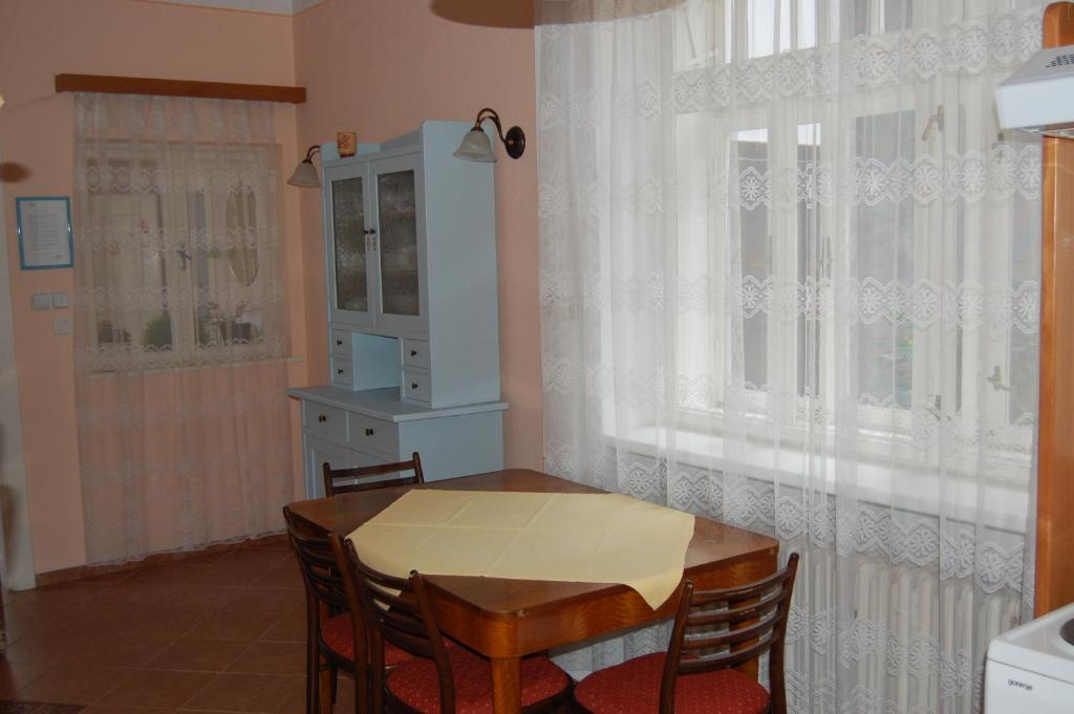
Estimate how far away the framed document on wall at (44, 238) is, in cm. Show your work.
Edge pixels: (44, 196), (44, 269)
Actual span ≈ 32.8 cm
Span in the image = 269 - 196 = 73 px
Focal length ≈ 1050 px
Distance from the camera = focal length · actual span / span in the image = 1050 · 32.8 / 73 = 471.8 cm
